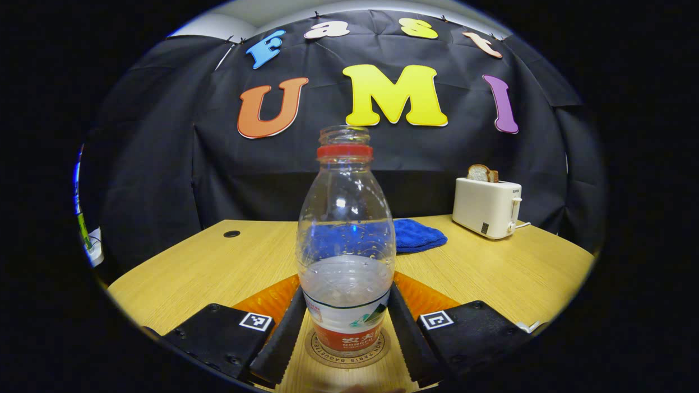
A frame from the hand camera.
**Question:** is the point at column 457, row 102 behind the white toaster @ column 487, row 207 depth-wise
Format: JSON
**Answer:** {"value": true}

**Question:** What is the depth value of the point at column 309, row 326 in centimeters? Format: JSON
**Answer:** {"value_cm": 15.0}

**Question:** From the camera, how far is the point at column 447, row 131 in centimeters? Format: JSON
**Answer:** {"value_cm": 47.7}

